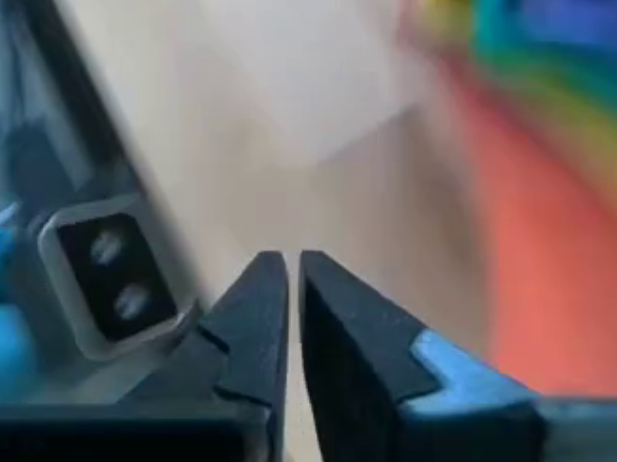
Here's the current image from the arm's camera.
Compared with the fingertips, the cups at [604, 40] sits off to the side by 43 millimetres right.
